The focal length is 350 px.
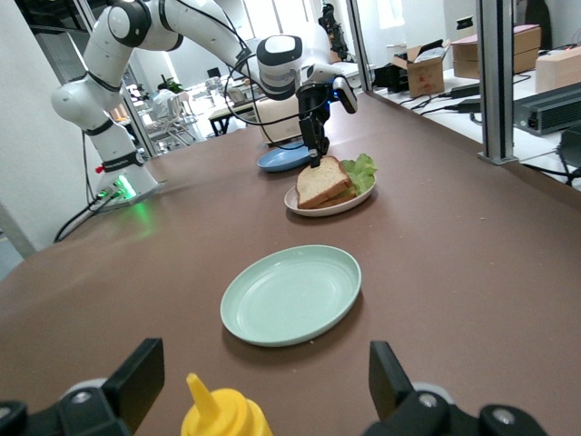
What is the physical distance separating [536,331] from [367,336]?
168 millimetres

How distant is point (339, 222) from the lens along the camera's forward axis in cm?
65.5

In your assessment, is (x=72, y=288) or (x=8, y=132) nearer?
(x=72, y=288)

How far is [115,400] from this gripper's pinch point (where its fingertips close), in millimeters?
69

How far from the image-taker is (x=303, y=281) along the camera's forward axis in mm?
515

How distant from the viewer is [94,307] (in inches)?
24.92

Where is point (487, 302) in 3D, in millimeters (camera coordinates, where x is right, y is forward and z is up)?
(219, 394, -93)

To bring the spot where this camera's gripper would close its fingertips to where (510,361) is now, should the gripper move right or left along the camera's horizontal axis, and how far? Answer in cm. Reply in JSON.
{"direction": "right", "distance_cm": 21.4}

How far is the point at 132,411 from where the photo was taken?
0.120m

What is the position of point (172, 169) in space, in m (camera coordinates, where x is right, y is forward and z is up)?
(-0.509, 1.477, 0.211)

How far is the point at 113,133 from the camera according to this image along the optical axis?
1.144 m

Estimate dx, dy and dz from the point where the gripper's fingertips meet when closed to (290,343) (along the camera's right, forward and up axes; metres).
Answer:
(0.009, 0.237, -0.082)

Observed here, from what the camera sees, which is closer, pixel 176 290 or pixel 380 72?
pixel 176 290

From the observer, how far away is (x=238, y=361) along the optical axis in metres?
0.422

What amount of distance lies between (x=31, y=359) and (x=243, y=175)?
0.708m

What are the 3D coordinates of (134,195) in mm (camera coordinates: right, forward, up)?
(-541, 1197, 81)

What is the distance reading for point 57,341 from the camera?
0.568 m

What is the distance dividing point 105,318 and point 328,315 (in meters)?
0.396

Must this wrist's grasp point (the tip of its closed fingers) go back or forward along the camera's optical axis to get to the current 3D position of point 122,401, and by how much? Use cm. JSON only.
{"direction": "back", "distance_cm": 5.0}

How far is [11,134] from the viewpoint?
1.179 m

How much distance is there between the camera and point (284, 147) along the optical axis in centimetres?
118.3

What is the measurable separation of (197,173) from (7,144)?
2.002 feet

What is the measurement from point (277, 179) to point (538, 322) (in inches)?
28.37

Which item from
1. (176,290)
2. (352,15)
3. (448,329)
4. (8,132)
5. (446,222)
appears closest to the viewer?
(448,329)

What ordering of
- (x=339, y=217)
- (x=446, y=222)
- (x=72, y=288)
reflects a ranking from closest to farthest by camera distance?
1. (x=446, y=222)
2. (x=339, y=217)
3. (x=72, y=288)

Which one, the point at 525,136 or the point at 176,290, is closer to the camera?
the point at 176,290

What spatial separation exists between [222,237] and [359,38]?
1343 mm
